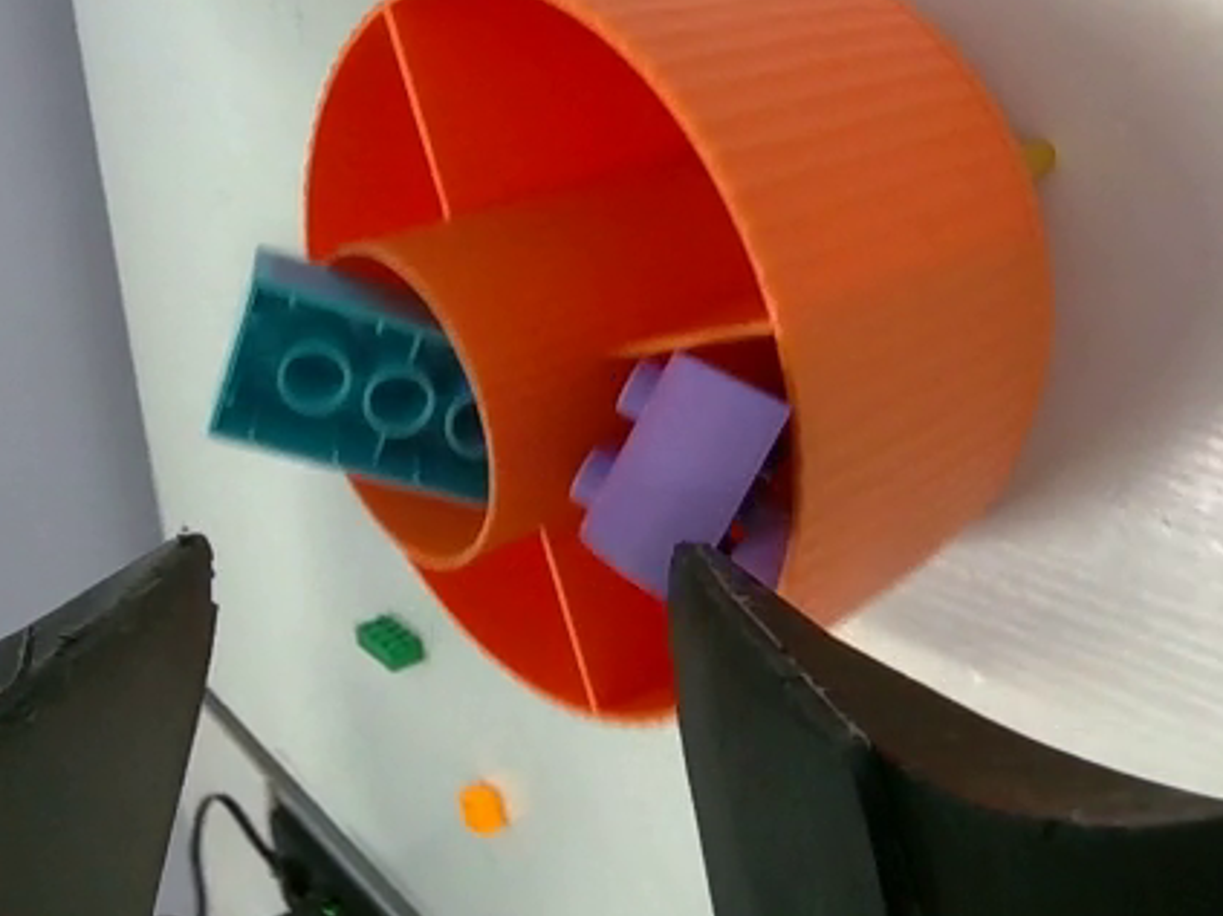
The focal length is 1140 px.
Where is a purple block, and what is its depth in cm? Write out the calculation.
Position in the image: (686, 458)
Edges: (619, 571), (724, 375)
Span in pixels = √((724 - 619)² + (571 - 375)²) = 222 px
Actual span ≈ 3.2 cm
Distance = focal length × actual span / span in pixels = 1140 × 3.2 / 222 = 16.4 cm
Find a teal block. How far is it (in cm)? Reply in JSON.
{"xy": [354, 394], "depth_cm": 20.9}
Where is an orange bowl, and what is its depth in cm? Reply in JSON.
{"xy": [889, 255], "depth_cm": 17.4}
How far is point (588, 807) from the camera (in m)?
0.415
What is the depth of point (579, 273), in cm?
19.8
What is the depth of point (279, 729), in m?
0.692
